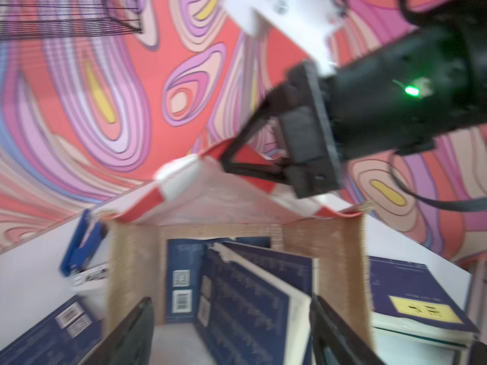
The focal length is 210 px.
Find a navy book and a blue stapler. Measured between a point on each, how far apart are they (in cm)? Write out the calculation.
Navy book: at (414, 308), depth ~ 35.1 cm
Blue stapler: at (80, 252), depth ~ 44.3 cm
Difference across the image ~ 61.6 cm
Depth difference = 44.3 - 35.1 = 9.2 cm
Straight-line distance = sqrt(difference across the image**2 + depth difference**2) = sqrt(61.6**2 + 9.2**2) = 62.3 cm
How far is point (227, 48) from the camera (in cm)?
66.6
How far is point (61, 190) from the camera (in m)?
0.528
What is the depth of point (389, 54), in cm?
11.9
